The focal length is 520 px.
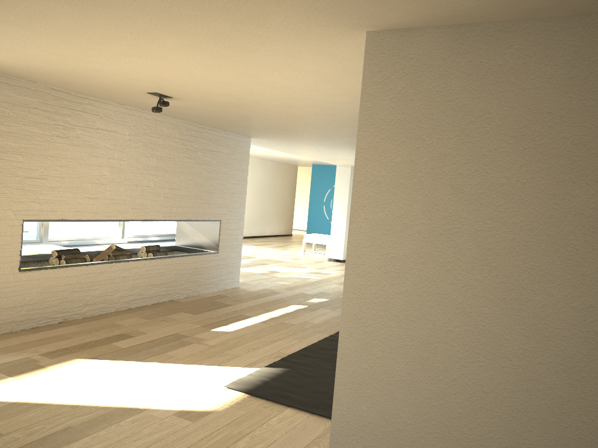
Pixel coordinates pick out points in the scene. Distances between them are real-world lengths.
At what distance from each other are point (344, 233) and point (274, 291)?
12.9 ft

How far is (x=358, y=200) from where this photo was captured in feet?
7.09

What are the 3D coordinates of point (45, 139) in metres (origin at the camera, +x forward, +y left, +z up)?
(4.13, 2.02, 0.62)

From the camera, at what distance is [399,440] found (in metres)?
2.08

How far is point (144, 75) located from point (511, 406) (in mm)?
2861

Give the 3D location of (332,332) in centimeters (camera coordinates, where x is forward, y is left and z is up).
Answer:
(488, -32, -108)

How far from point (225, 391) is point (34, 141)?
96.9 inches

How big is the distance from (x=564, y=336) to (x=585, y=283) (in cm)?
20

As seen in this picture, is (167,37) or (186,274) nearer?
(167,37)

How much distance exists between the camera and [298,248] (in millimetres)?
12611

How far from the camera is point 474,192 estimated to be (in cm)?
195

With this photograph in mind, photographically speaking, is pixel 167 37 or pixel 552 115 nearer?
pixel 552 115

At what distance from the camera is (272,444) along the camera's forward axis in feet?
8.47

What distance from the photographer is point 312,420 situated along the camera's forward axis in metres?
2.90

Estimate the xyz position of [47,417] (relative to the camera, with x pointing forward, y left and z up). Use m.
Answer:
(2.67, 1.30, -1.03)

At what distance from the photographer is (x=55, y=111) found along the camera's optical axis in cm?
418

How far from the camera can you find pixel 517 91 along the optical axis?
1.88m

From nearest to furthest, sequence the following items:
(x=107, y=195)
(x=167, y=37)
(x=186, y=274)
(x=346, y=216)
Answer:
(x=167, y=37) < (x=107, y=195) < (x=186, y=274) < (x=346, y=216)

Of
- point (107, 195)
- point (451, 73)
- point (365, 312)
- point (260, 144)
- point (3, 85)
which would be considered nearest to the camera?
point (451, 73)

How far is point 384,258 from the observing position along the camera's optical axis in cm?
211

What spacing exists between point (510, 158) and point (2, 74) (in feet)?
11.7

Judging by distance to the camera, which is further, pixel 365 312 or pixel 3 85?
pixel 3 85

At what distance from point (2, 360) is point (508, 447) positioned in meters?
3.11
